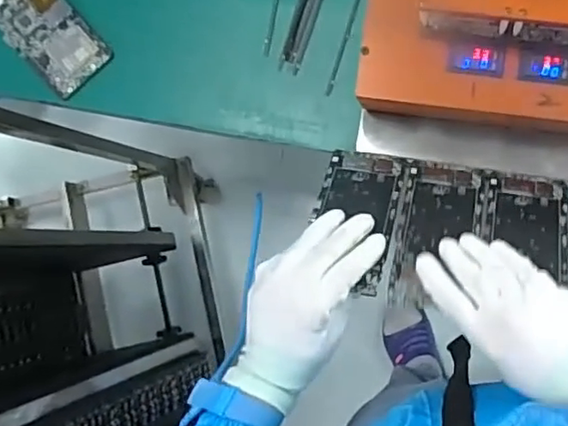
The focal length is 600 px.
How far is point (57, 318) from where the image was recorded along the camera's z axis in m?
1.150

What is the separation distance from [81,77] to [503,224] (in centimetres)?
44.4

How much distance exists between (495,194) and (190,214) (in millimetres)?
886

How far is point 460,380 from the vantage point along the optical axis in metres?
0.486

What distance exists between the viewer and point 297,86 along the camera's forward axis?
0.607 metres

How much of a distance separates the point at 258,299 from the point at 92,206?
1.091 meters

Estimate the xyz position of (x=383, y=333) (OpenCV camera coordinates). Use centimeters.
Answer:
(21.8, 25.3, 125.6)

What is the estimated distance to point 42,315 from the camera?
111.6 cm

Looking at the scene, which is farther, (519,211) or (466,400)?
(519,211)

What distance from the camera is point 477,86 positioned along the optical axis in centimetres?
48.7

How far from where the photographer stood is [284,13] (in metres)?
0.615

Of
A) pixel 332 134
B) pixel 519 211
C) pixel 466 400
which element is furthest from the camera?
pixel 332 134

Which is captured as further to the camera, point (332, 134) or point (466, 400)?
point (332, 134)

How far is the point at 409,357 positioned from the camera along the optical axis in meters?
1.235

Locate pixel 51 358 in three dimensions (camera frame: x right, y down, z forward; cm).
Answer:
(-37.3, 24.3, 110.6)

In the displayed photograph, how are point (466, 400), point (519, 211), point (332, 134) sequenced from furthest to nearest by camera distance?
1. point (332, 134)
2. point (519, 211)
3. point (466, 400)

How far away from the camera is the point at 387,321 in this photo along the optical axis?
4.145ft

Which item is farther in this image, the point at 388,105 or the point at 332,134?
the point at 332,134

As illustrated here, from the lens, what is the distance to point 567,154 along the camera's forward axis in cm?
51.8

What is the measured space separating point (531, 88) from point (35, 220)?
125.4 centimetres

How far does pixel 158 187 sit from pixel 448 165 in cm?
85.6

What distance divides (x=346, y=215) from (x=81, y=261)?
0.815m

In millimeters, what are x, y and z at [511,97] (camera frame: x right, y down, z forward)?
(193, -98, 475)
